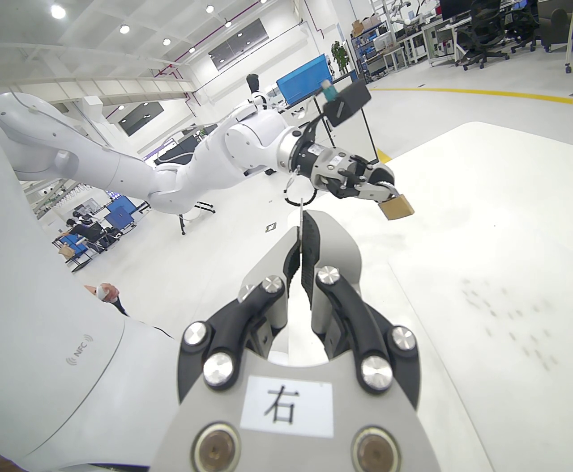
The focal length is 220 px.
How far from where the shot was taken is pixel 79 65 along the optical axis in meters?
3.90

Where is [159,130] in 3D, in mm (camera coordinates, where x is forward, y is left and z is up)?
(5642, 3578, 2552)

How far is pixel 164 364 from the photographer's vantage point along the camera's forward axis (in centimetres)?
30.6

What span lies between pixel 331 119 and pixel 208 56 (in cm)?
716.3

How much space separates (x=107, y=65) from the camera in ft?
14.34

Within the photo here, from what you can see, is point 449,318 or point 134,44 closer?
point 449,318

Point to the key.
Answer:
(301, 221)

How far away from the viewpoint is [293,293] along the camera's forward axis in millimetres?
431

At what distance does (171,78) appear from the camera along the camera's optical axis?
569.9cm

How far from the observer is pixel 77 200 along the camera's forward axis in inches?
174.05

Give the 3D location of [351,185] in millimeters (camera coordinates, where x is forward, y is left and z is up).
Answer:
(321, -89, 58)

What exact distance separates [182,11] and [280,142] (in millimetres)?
6434

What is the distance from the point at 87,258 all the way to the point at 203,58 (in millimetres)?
5677

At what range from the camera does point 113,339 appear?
27.3 centimetres

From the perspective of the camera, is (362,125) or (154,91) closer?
(362,125)

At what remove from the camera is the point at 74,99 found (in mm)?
3871

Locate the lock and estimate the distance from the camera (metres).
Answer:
(396, 207), 0.322 metres

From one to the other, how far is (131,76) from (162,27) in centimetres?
157.5

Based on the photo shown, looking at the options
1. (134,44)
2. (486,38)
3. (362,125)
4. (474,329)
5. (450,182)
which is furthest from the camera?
(134,44)
